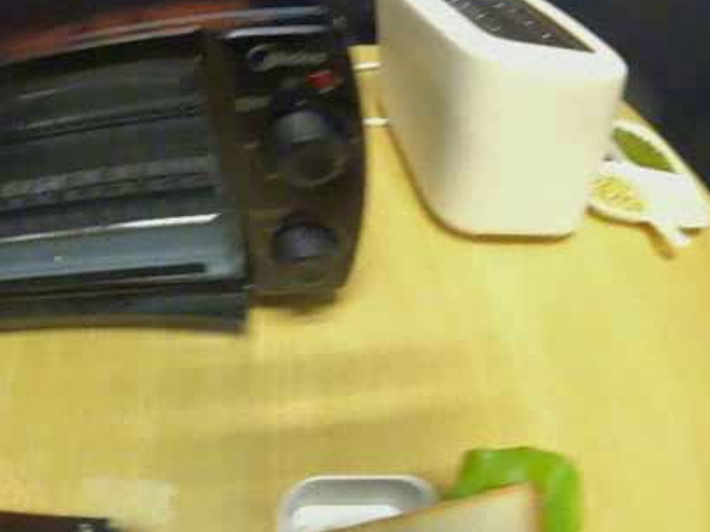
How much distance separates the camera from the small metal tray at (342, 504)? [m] 0.226 metres
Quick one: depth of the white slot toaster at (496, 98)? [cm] 29.9 centimetres
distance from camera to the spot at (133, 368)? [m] 0.285 metres
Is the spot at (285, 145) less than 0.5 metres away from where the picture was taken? yes
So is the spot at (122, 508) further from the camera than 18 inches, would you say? no
